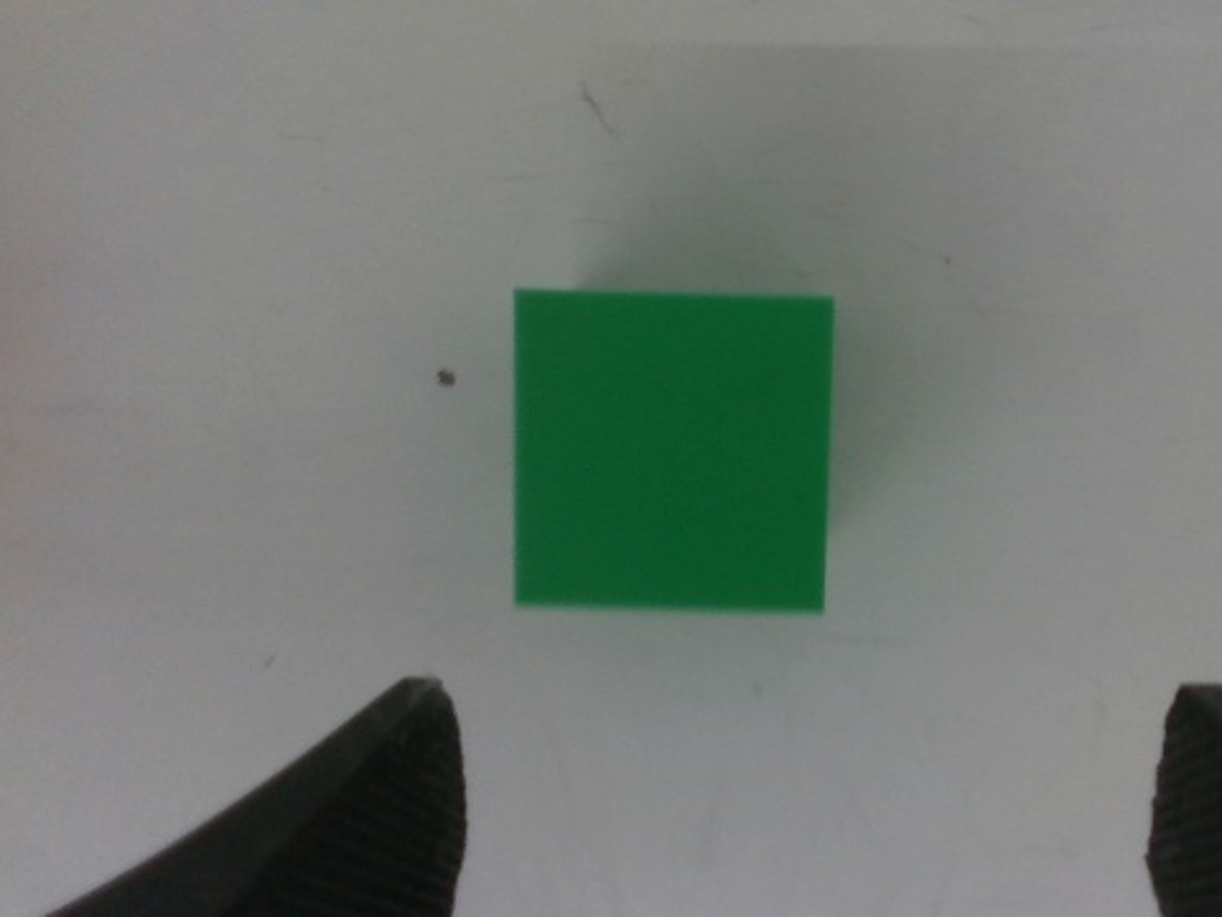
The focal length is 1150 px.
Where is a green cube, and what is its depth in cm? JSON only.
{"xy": [673, 449], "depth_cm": 18.2}
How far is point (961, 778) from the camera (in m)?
0.24
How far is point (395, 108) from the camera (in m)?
0.23
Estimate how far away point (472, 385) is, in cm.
23.4
